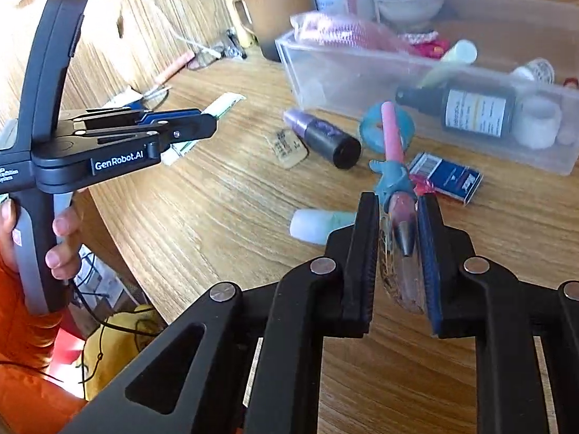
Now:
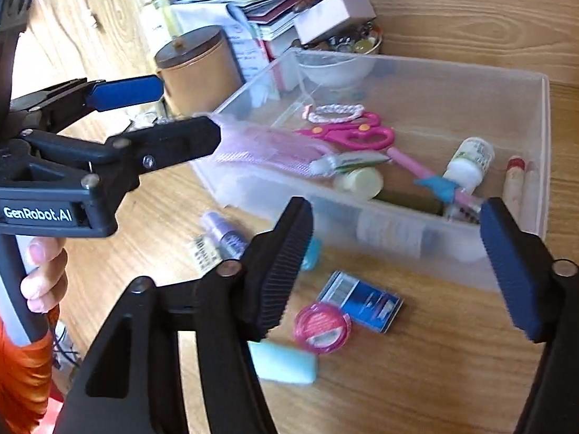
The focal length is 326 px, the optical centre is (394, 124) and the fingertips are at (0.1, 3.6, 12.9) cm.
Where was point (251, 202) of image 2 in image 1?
[334, 103]
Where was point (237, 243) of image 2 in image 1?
[325, 126]
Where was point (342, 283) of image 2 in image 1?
[427, 160]
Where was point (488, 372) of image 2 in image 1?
[560, 242]
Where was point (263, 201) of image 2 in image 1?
[346, 102]
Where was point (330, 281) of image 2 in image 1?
[417, 159]
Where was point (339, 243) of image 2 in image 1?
[423, 134]
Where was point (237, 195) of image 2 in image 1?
[320, 96]
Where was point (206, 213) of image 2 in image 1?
[286, 111]
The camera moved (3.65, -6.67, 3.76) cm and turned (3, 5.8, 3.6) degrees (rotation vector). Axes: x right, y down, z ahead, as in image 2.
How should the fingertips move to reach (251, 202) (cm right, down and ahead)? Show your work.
Same point in image 1: (334, 103)
Lens distortion: too large to triangulate
Depth ≈ 23.2 cm
Right of the camera ≈ -11.1 cm
Down from the camera ≈ 6.1 cm
Offset = (right, down, depth) - fingertips = (-11.1, 6.1, 23.2) - (0.1, 3.6, 12.9) = (-11.2, 2.5, 10.3) cm
Between the fingers? no
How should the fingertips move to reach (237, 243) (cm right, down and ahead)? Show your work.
Same point in image 1: (325, 126)
Lens distortion: too large to triangulate
Depth ≈ 20.3 cm
Right of the camera ≈ -11.2 cm
Down from the camera ≈ 8.5 cm
Offset = (right, down, depth) - fingertips = (-11.2, 8.5, 20.3) - (0.1, 3.6, 12.9) = (-11.3, 4.9, 7.4) cm
Between the fingers? no
